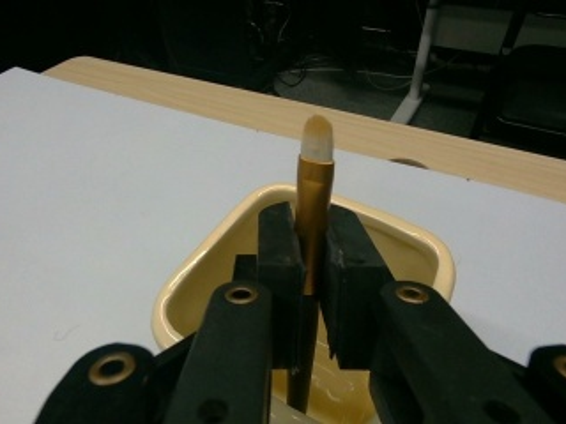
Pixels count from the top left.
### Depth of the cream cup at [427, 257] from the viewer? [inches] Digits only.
5.4

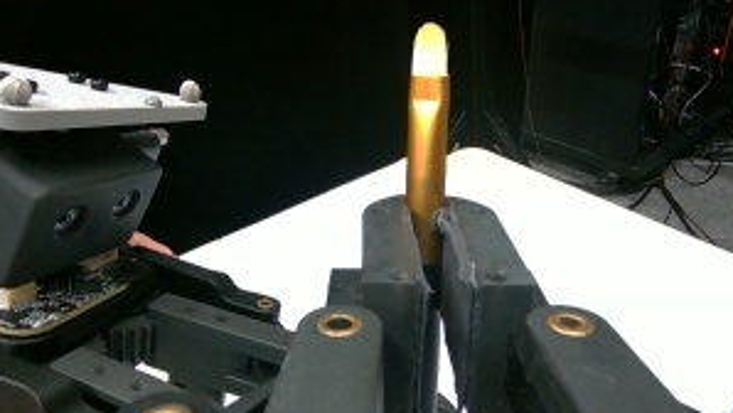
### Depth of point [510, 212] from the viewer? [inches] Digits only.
20.6

